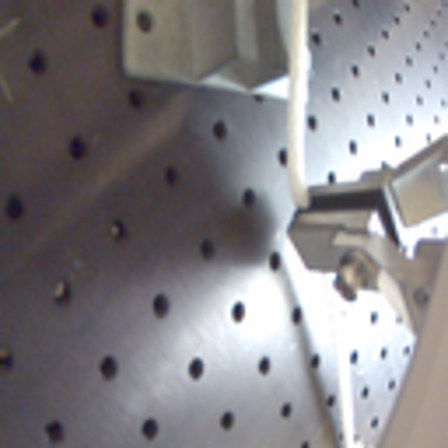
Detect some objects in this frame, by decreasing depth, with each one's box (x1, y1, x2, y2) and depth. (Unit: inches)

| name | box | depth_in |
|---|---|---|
| white cable | [326, 290, 364, 448] | 6.9 |
| white cable | [287, 0, 308, 206] | 4.7 |

